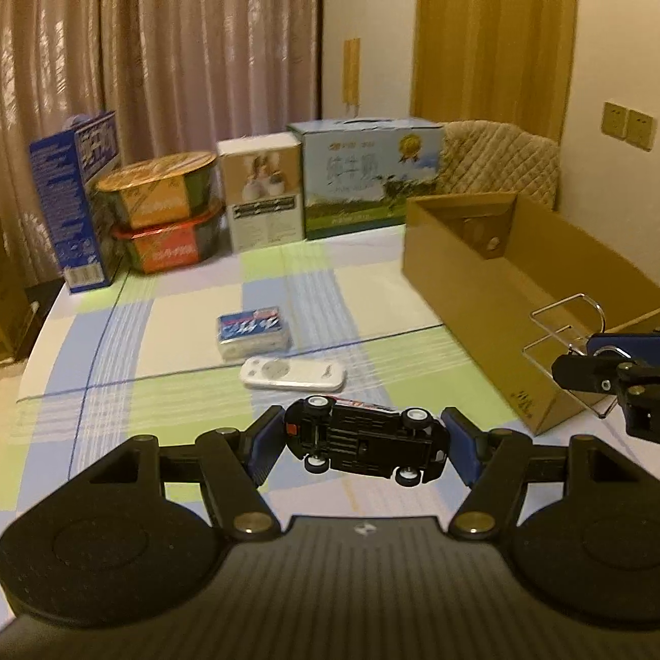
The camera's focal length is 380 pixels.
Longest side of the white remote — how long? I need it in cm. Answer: 11.8
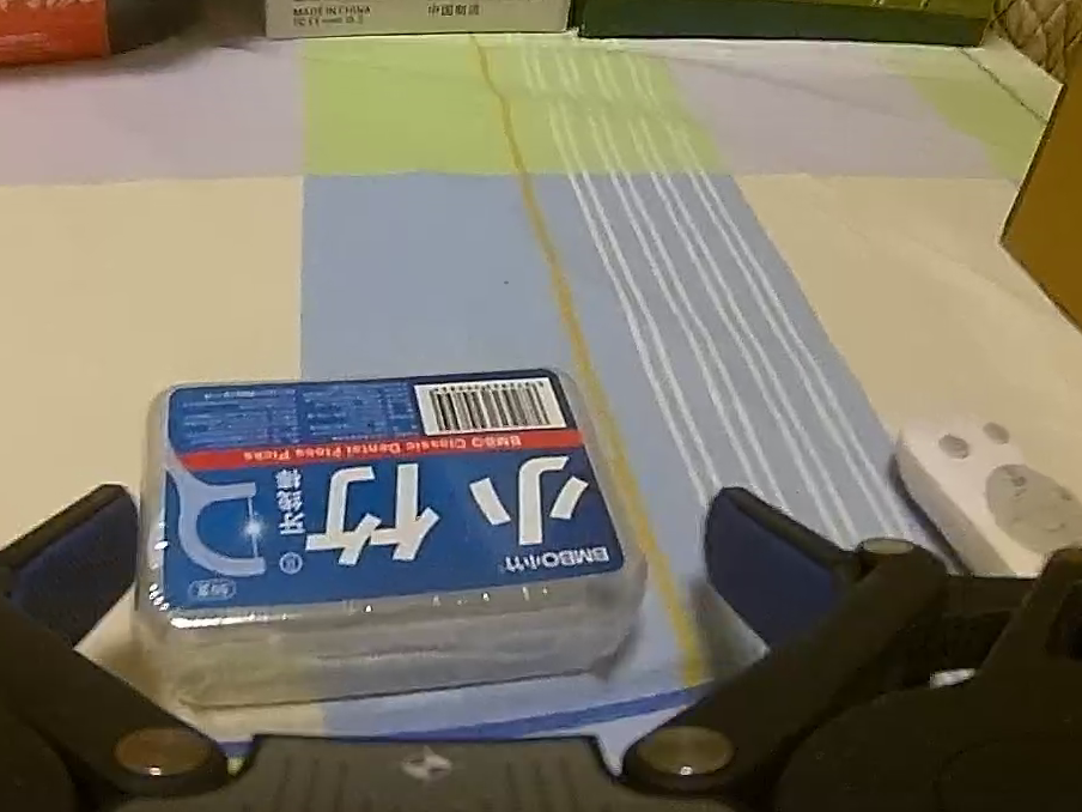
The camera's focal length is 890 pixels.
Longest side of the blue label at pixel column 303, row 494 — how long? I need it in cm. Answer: 7.4
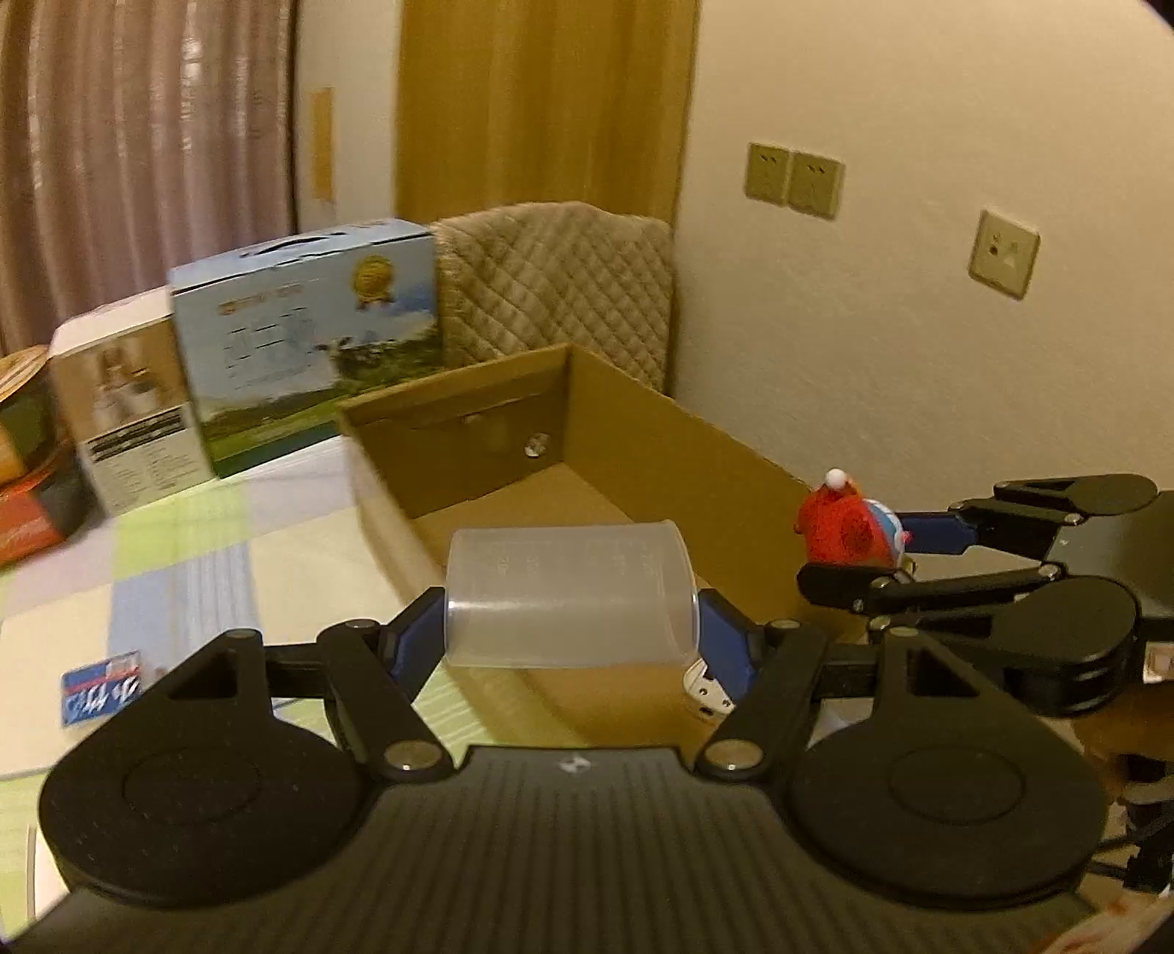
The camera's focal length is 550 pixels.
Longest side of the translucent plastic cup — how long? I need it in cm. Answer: 6.6
